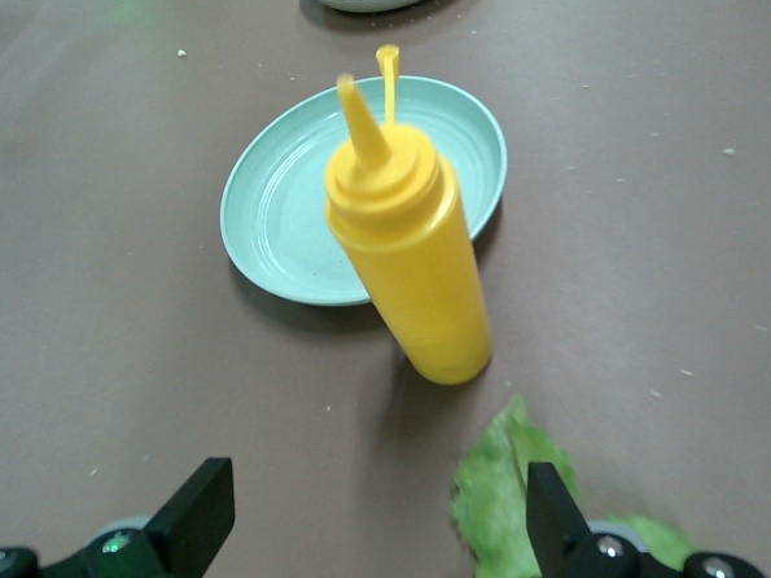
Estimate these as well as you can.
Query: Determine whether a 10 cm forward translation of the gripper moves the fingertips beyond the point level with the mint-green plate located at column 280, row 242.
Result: no
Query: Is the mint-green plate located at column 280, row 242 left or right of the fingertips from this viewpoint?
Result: left
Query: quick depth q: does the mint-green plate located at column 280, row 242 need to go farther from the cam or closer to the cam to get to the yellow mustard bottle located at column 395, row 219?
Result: closer
